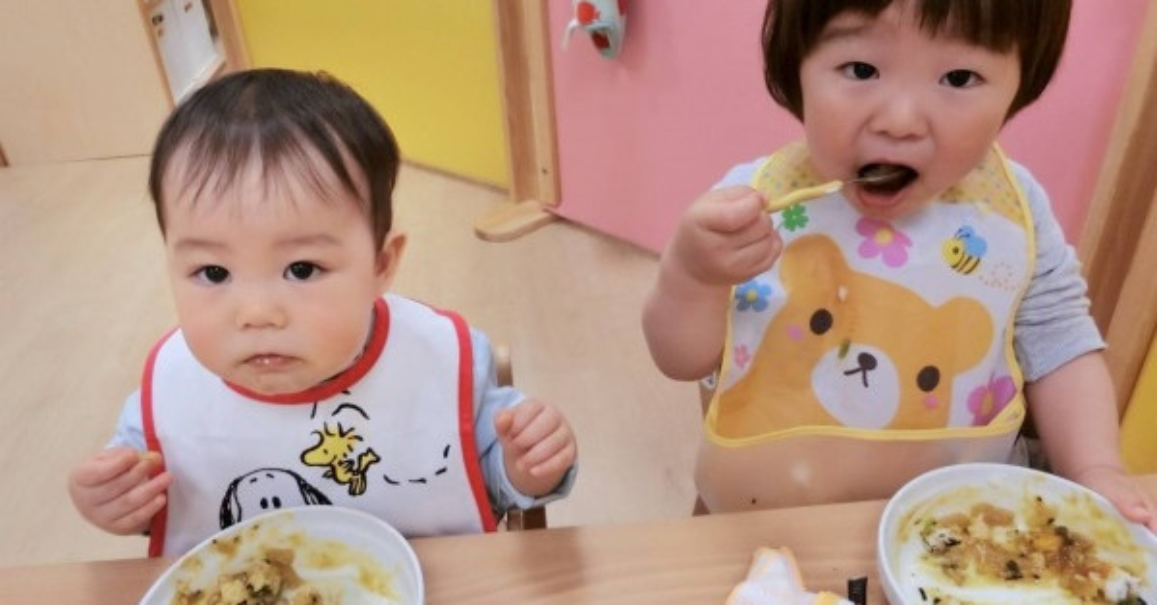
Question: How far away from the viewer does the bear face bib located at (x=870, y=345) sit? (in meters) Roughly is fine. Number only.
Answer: 0.98

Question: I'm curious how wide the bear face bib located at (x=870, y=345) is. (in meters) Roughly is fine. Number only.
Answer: 0.27

